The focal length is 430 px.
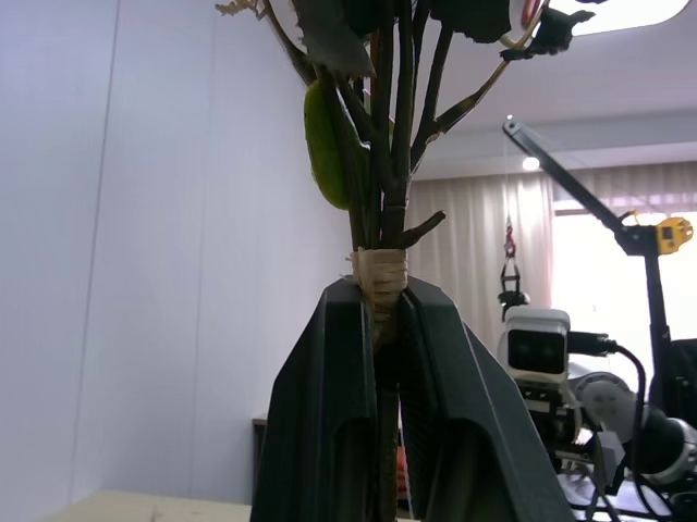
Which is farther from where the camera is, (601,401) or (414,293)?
(601,401)

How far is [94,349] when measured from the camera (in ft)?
2.821

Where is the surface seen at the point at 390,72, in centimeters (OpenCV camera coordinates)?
(0.9, -3.8, 8.5)

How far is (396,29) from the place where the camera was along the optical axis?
0.086 m

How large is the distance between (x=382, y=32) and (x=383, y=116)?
0.017m

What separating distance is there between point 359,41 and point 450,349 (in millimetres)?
61

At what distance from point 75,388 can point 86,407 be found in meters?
0.047

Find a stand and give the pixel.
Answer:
(656,299)

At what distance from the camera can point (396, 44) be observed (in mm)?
87

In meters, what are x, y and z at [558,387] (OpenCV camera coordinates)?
(0.157, 0.092, 0.312)

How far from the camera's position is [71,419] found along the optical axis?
819mm

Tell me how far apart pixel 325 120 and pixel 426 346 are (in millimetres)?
51

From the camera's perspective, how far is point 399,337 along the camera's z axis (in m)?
0.083

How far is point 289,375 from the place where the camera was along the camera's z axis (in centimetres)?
6.7

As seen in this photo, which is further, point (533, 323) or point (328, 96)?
point (533, 323)

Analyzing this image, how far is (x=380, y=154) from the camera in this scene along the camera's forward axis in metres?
0.084

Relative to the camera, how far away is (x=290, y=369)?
0.068 metres

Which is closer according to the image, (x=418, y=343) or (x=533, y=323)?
(x=418, y=343)
